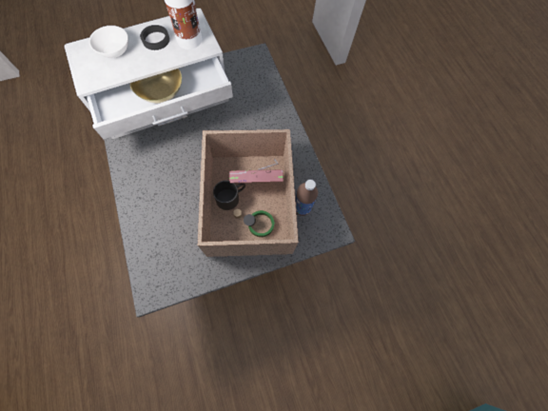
The depth gap between point x=168, y=38 and the farther point x=302, y=356 is 474mm.
Along the camera's viewing axis, the box @ x=256, y=175 is 1063mm out.
Of point x=84, y=43 and point x=73, y=99, the one sitting further away is point x=73, y=99.
The distance between the lens and the mug @ x=226, y=194 is 1167mm.
For point x=468, y=336 versus point x=83, y=43, closer to the camera is point x=83, y=43.
By my estimate, point x=522, y=275 is 1740mm from the camera.
From the mug @ x=226, y=194 to the box @ x=256, y=175 it is 167mm.
